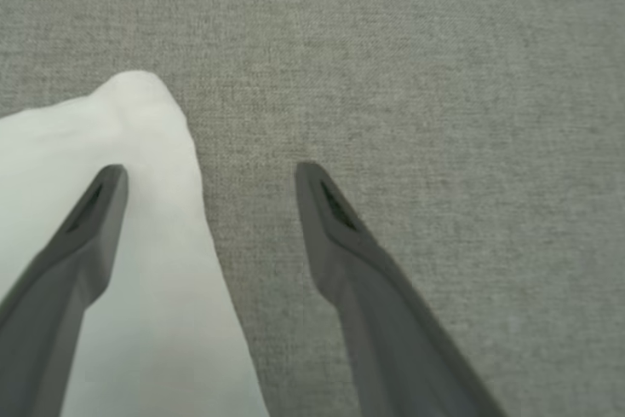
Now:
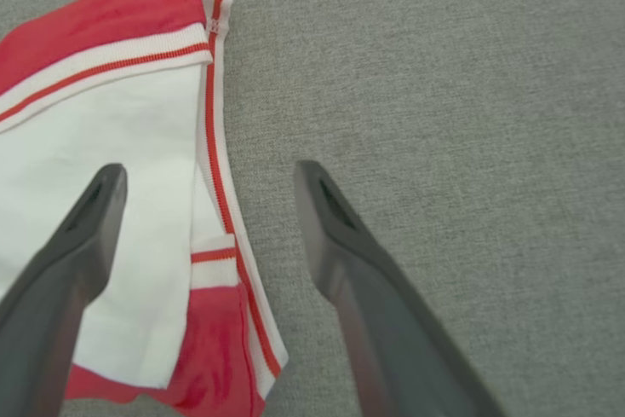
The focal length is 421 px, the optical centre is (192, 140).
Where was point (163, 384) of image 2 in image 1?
out of view
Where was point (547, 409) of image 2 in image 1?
out of view
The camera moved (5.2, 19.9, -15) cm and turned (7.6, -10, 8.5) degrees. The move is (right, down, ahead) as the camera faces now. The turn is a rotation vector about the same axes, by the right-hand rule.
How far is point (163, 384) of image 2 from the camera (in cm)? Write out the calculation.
In image 1: out of view, so can't triangulate
Depth ≈ 13.7 cm
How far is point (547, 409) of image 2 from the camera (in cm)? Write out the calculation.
In image 1: out of view, so can't triangulate
Depth ≈ 13.3 cm
